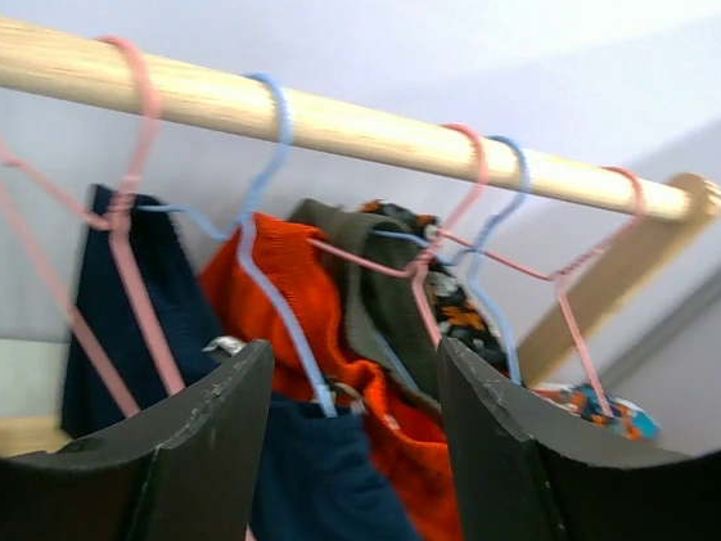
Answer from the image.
Which is nearest the camera out of the spot at <587, 247> and the spot at <37, 174>?
spot at <37, 174>
Which is nearest the camera out of the spot at <7, 243> and the spot at <255, 235>?
spot at <255, 235>
Which is nearest the camera out of the spot at <305, 68> and the spot at <129, 208>?
spot at <129, 208>
Compute the depth of the spot at <343, 40> in camera coordinates. Measure in centimetres. Leave out the unit.
51.5
Roughly how far is the spot at <255, 235> from the spot at <343, 40> in the actual scene (centimetres)? Leave out the unit.
21.8
